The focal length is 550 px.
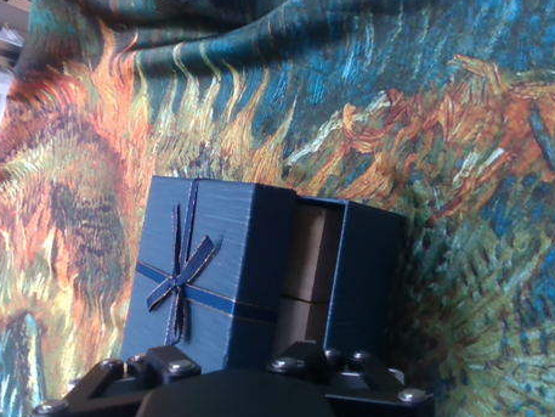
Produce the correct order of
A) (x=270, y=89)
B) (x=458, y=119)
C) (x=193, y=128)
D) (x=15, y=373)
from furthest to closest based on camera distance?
(x=15, y=373)
(x=193, y=128)
(x=270, y=89)
(x=458, y=119)

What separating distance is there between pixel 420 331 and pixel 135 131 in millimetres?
352

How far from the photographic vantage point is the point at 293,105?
44.1 cm

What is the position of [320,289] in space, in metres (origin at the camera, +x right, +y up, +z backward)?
(0.026, -0.050, -0.343)

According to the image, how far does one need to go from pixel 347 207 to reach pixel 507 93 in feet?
0.41

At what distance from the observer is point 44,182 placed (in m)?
0.66

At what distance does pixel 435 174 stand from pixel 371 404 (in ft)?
0.86

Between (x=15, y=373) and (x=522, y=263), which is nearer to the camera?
(x=522, y=263)

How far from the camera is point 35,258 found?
648mm

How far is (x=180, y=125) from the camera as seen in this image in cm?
52.0

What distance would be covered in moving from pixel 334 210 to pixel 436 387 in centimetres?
12.5

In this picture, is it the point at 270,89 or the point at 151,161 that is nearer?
the point at 270,89

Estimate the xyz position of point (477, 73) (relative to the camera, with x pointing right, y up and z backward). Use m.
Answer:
(0.127, 0.086, -0.357)

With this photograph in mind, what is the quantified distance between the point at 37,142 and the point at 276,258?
0.47 metres

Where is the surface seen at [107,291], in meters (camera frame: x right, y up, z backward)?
(-0.174, -0.085, -0.556)

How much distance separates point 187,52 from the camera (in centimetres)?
48.7

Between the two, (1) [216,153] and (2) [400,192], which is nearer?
(2) [400,192]

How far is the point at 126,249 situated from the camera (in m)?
0.55

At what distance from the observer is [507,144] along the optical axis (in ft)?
1.12

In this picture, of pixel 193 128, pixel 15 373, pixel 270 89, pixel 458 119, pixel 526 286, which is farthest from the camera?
pixel 15 373

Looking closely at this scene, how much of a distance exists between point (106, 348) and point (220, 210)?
27.4 centimetres

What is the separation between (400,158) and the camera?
381mm

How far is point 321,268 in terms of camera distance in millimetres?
343
